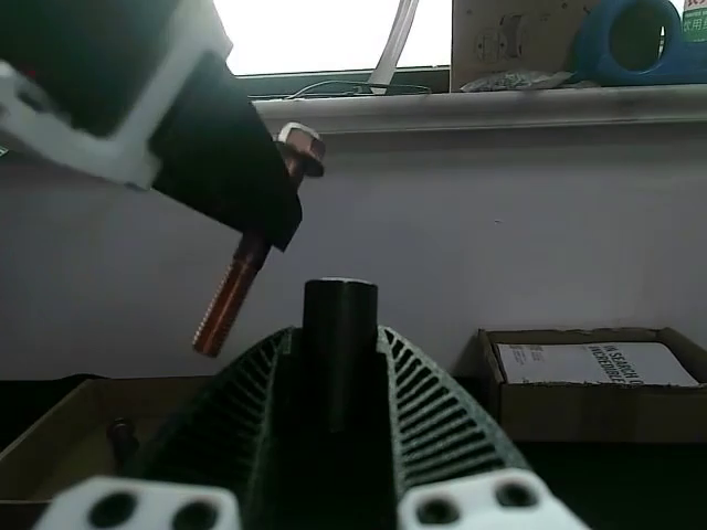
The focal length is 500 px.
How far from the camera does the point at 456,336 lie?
1.662 feet

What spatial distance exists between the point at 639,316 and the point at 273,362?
468 mm

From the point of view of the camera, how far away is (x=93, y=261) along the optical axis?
1.703ft

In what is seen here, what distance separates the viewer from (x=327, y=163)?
0.47m

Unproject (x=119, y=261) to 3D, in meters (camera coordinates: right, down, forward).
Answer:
(-0.235, 0.003, 0.517)

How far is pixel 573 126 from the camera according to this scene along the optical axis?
43.8 cm

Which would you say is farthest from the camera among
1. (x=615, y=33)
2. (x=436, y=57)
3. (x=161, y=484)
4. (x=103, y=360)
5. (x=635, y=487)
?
(x=436, y=57)

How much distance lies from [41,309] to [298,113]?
352mm

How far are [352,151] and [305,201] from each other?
2.61 inches

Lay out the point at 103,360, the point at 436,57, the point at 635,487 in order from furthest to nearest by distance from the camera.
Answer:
1. the point at 436,57
2. the point at 103,360
3. the point at 635,487

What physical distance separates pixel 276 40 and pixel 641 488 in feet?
2.05

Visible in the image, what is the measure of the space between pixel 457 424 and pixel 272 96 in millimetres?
613

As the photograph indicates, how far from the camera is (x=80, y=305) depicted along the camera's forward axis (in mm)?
532

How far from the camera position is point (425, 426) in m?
0.10

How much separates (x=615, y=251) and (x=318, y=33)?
1.483 ft

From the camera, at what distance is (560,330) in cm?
49.0

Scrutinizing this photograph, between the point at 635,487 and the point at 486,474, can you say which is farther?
the point at 635,487

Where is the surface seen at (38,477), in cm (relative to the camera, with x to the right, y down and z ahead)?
(-23.4, 16.6, 37.8)

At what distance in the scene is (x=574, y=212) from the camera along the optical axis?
0.46 m

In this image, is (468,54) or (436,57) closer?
(468,54)

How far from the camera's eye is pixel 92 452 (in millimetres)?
422

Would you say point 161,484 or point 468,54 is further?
point 468,54

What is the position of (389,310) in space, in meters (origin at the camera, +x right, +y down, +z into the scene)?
(0.041, 0.054, 0.506)
